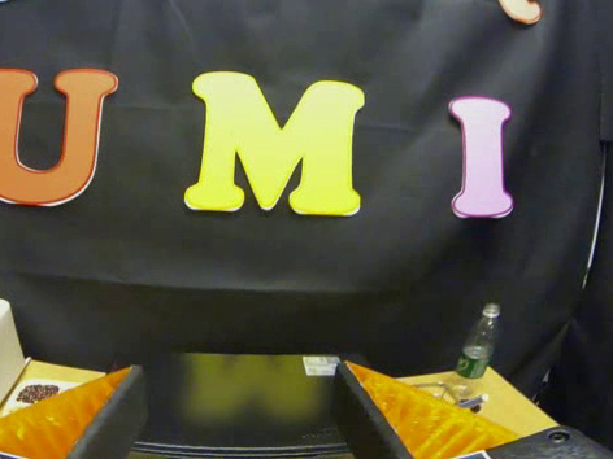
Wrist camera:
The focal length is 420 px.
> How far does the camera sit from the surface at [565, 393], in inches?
34.9 inches
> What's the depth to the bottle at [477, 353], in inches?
24.6 inches
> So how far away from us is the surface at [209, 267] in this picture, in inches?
28.3 inches
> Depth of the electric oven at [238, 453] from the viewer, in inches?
11.5 inches
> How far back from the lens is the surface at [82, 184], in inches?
24.9 inches
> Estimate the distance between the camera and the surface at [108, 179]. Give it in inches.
25.4 inches
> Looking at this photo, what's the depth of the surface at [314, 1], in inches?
27.0 inches
